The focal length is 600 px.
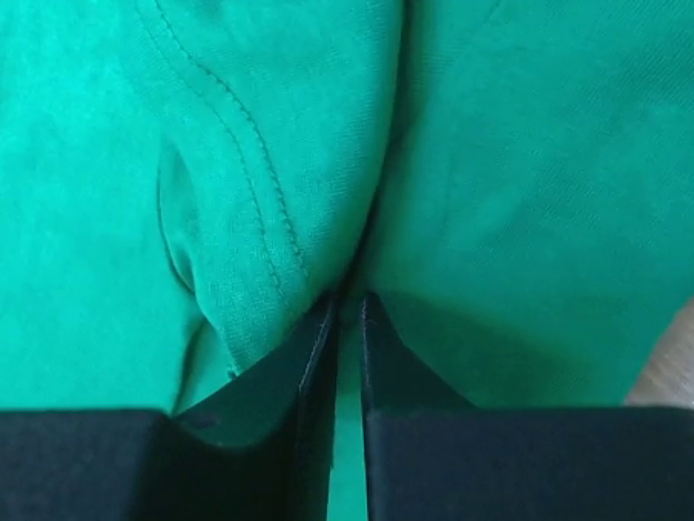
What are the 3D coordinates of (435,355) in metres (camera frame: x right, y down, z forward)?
(0.021, 0.022, 0.142)

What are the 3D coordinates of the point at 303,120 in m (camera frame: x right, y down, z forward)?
(-0.010, -0.031, 0.131)

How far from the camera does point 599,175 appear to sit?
11.2 centimetres

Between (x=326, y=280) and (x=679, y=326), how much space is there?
7.6 cm

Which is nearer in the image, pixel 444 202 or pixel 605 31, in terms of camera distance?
pixel 605 31

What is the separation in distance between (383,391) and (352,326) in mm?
60

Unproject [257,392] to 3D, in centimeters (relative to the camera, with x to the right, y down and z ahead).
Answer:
(-1.3, 1.9, 8.9)

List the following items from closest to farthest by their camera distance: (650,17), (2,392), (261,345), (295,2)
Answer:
(650,17) < (295,2) < (261,345) < (2,392)

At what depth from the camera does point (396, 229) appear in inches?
5.28

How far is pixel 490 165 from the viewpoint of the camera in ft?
0.40

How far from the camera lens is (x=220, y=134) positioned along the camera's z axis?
147mm

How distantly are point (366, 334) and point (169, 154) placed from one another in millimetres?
82

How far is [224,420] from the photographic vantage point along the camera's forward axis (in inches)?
3.03

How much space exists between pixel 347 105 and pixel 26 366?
0.19 m

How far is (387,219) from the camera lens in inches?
5.31

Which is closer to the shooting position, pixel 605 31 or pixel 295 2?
pixel 605 31

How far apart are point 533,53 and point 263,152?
6.3cm

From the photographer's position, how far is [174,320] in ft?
0.61

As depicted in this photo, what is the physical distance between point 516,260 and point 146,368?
0.433 ft

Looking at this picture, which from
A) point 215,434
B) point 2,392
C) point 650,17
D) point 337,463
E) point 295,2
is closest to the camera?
point 215,434

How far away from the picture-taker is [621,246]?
0.377 ft

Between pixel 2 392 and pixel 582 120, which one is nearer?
pixel 582 120

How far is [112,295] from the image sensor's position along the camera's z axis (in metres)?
0.20
